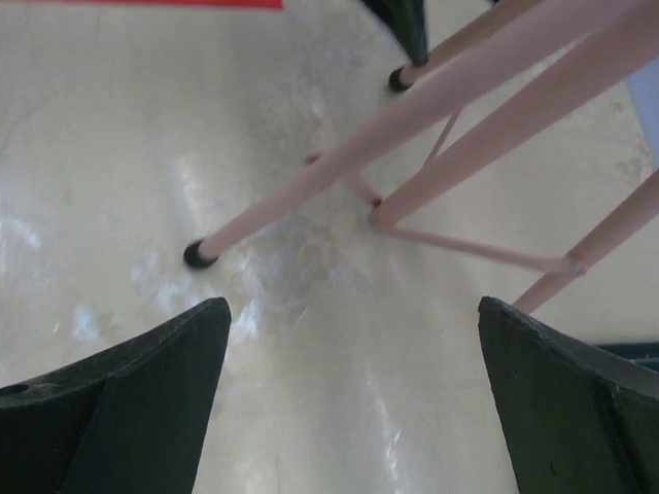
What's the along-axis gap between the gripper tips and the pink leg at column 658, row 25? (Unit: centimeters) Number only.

4.9

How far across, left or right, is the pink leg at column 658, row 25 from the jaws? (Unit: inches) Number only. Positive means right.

+3.4

